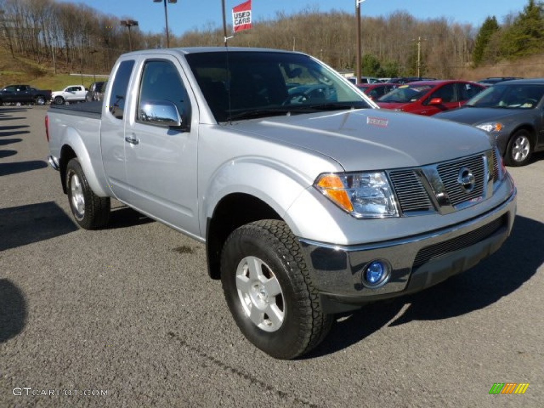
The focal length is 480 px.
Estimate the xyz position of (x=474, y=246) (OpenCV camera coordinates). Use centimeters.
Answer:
(115, 24, 276)

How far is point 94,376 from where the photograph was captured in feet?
9.03

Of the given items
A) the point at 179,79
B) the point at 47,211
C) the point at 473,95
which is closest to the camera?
the point at 179,79

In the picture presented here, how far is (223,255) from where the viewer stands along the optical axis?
9.96 ft

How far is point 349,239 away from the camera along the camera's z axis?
234 cm

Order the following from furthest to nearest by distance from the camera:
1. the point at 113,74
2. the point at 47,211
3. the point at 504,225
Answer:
1. the point at 47,211
2. the point at 113,74
3. the point at 504,225

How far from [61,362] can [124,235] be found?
251cm

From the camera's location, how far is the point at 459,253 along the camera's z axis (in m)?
2.67

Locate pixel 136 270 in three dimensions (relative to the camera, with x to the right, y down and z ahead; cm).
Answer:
(-121, 59, 432)

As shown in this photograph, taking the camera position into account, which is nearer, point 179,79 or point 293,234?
point 293,234

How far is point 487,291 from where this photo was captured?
365 cm

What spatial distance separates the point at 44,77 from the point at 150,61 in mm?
85050

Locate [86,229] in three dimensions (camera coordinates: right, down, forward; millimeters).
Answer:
(-2087, 284, 5453)

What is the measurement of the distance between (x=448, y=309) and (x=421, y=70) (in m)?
69.8

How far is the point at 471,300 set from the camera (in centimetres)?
353

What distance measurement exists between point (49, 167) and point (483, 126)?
27.5 ft

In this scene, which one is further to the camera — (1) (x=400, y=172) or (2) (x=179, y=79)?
(2) (x=179, y=79)

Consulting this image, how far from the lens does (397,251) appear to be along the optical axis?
2.40 metres

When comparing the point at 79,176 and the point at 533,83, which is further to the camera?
the point at 533,83

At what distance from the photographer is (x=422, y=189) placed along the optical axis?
8.35 feet

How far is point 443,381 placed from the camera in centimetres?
262

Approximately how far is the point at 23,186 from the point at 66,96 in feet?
126

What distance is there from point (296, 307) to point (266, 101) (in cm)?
176
